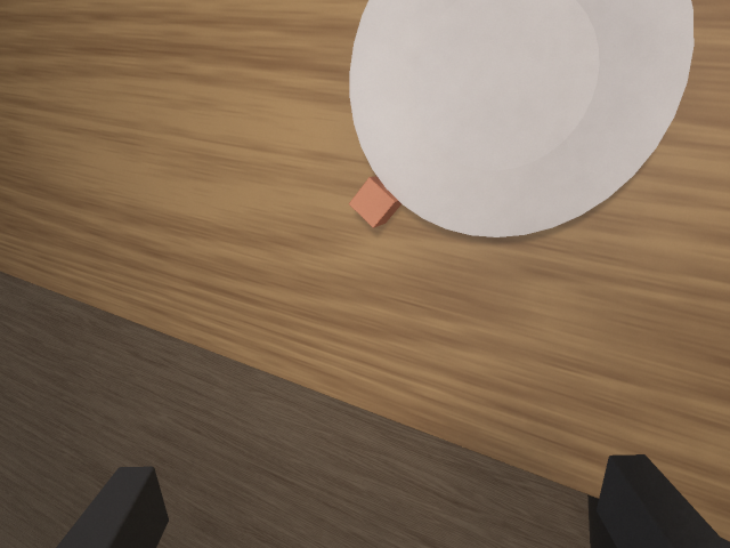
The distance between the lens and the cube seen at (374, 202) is 31.7 cm.
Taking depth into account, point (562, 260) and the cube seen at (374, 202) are 13.4 cm apart.
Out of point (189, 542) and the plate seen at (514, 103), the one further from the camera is point (189, 542).
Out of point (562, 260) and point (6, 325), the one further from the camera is point (6, 325).
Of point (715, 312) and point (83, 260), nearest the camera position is point (715, 312).
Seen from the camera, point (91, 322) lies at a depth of 184.7 cm.
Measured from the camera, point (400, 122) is 31.3 cm away.
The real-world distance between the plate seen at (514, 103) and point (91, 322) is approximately 200.9 cm.
